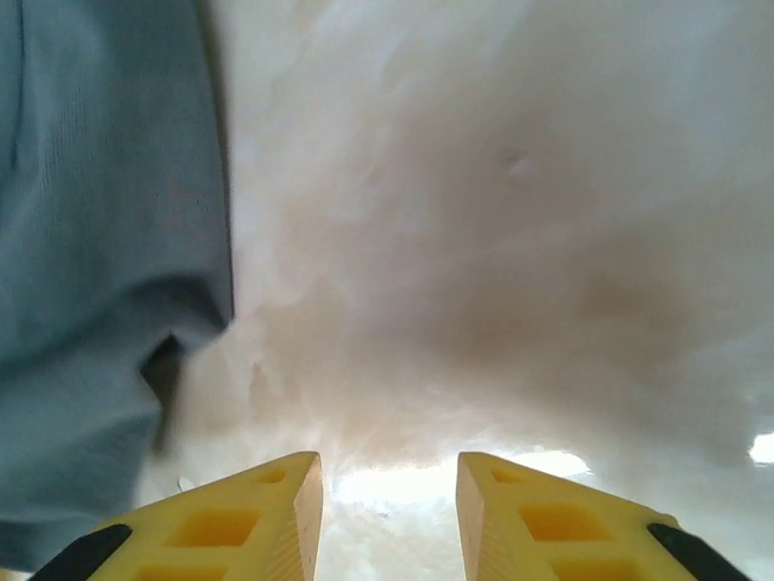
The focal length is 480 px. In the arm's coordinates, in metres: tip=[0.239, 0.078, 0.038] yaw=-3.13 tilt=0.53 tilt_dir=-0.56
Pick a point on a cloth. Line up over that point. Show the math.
Cloth: pixel (114, 230)
Spot straight below the gripper: (440, 419)
Gap right in the picture ≈ -0.092 m
Gap up in the picture ≈ 0.046 m
Picture right, in the arm's axes = (cos(yaw), sin(yaw)) = (cos(-3.13), sin(-3.13)) = (-1.000, -0.012)
Picture up, in the arm's axes = (-sin(yaw), cos(yaw)) = (0.012, -1.000)
Move = gap right × picture right + gap up × picture up = -0.092 × (-1.000, -0.012) + 0.046 × (0.012, -1.000) = (0.093, -0.045) m
Target = tip + move = (0.239, 0.078) + (0.093, -0.045) = (0.332, 0.033) m
Length of the move = √(0.093² + (-0.045)²) = 0.103 m
Lined up before the move (within 0.02 m)? 0.103 ≥ 0.02, so no
